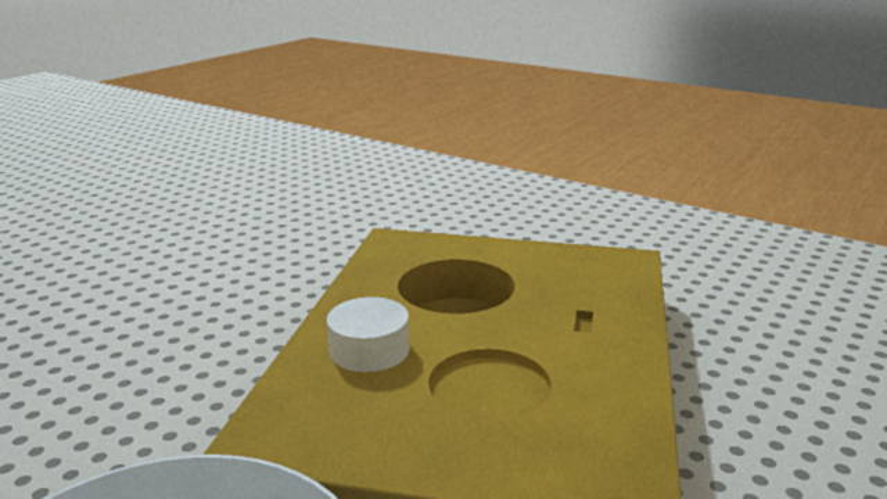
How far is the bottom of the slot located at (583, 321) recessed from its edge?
roughly 0.003 m
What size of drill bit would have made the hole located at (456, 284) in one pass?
roughly 0.049 m
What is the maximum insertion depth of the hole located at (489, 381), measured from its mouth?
roughly 0.004 m
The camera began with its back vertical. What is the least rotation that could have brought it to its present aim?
roughly 25 degrees
